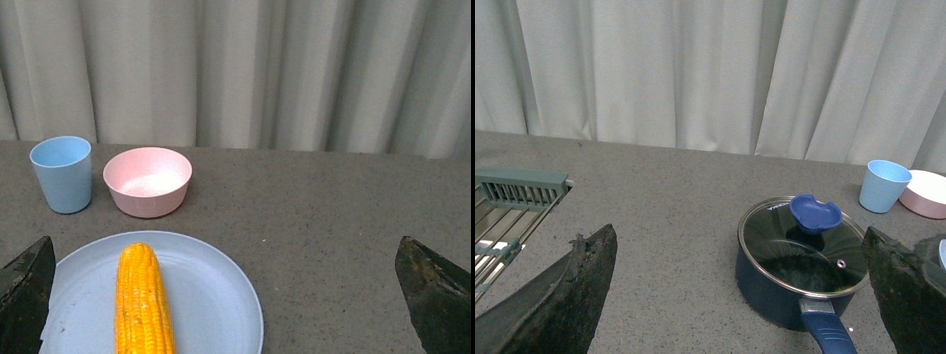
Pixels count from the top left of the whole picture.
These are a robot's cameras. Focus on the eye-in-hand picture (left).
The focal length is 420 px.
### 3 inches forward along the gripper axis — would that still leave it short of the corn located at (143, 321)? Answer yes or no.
Yes.

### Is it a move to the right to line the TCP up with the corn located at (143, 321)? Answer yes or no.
No.

